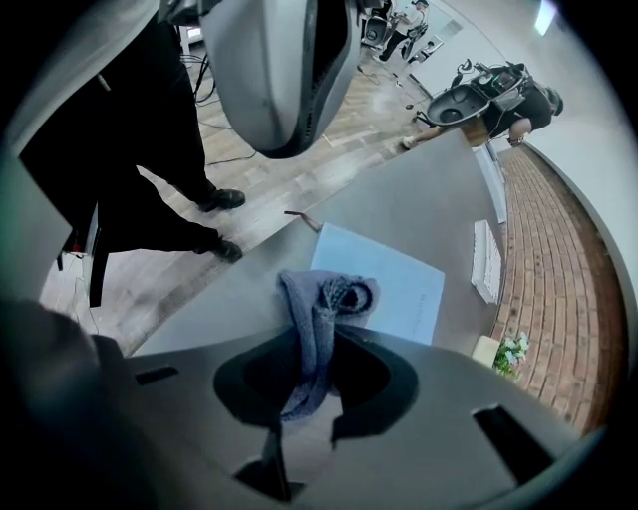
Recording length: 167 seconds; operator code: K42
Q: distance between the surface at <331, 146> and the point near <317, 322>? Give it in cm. 128.2cm
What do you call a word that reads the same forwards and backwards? It is called a palindrome.
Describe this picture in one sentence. A fisheye view from a gripper shows a folded bluish-grey cloth in front of a pale blue sheet on a grey table, with people and equipment in the room beyond.
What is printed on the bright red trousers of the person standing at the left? The trousers are black, not red.
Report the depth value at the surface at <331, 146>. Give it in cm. 103.6cm
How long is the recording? 167 seconds
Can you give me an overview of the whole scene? A grey table holds a rolled or folded cloth, a light blue sheet and a white object near the far edge. A person in black trousers stands on the wood-look floor at the left, and other people and equipment are visible further back. On the right there is a brick-patterned surface, with some green leaves and white flowers near the table.
